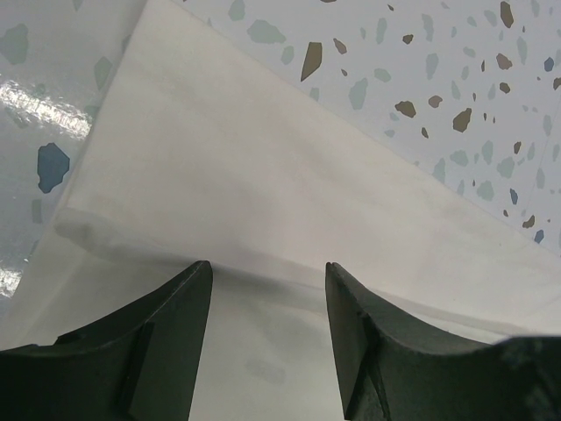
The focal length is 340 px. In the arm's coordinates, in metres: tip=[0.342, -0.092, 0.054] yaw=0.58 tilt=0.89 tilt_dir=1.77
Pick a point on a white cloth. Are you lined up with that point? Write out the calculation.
White cloth: at (211, 162)
Where the gripper would land if lowered vertically: (236, 254)
Error right in the picture ≈ -0.014 m
Error up in the picture ≈ 0.050 m
Picture right, in the arm's axes = (cos(yaw), sin(yaw)) = (cos(0.58), sin(0.58)) = (0.836, 0.548)
Picture up, in the arm's axes = (-sin(yaw), cos(yaw)) = (-0.548, 0.836)
Move = error right × picture right + error up × picture up = -0.014 × (0.836, 0.548) + 0.050 × (-0.548, 0.836) = (-0.039, 0.034) m
Target = tip + move = (0.342, -0.092) + (-0.039, 0.034) = (0.303, -0.058) m
Length of the move = √((-0.039)² + 0.034²) = 0.052 m
Lined up (within 0.02 m)? 0.052 ≥ 0.02, so no
